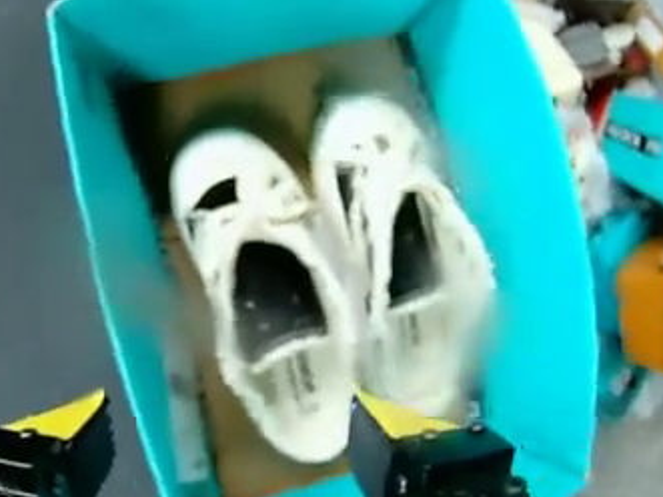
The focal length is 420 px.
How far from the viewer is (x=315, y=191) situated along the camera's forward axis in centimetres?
34.3

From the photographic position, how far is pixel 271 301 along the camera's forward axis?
0.273 m

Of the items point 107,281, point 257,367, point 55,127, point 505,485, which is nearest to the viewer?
point 505,485

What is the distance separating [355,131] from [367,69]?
9.7 cm

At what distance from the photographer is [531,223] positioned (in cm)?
28.9

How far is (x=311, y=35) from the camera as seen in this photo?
12.76 inches

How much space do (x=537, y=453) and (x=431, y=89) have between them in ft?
1.066

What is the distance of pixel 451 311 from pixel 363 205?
108mm

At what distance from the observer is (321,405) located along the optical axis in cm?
32.4

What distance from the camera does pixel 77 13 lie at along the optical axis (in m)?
0.179

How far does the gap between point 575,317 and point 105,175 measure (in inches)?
12.55

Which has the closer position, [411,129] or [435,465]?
[435,465]

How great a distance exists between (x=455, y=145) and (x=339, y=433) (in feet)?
0.823

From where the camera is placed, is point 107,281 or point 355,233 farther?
point 355,233

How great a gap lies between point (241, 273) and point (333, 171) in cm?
10.5

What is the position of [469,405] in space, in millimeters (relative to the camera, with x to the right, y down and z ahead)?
(141, 149, 381)

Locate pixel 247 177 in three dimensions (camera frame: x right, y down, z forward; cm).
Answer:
(-5.4, -4.7, 27.2)

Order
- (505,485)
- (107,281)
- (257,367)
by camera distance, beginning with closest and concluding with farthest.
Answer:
(505,485), (107,281), (257,367)

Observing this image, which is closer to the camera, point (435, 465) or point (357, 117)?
point (435, 465)

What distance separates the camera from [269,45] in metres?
0.320

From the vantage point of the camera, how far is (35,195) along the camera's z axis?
0.972 feet

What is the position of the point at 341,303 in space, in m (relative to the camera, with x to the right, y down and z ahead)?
(0.007, 0.033, 0.259)

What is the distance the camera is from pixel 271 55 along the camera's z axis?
340 mm
